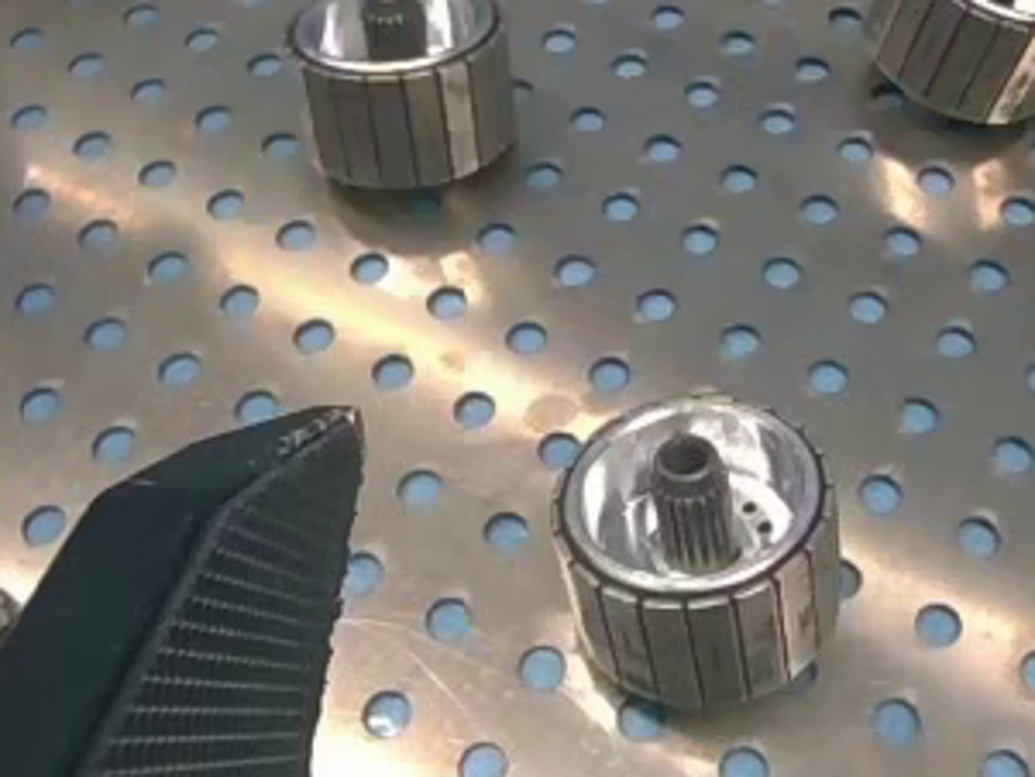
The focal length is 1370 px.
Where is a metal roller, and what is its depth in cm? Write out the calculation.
Position in the image: (696, 510)
Opposite edges: (666, 405), (740, 702)
Size in pixels = sqrt((740 - 666)**2 + (702 - 405)**2) = 306 px
True size ~ 4.2 cm
Distance = focal length * true size / size in pixels = 1370 * 4.2 / 306 = 18.8 cm
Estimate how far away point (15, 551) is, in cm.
20.6
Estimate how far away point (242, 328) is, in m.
0.232
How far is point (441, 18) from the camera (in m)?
0.244
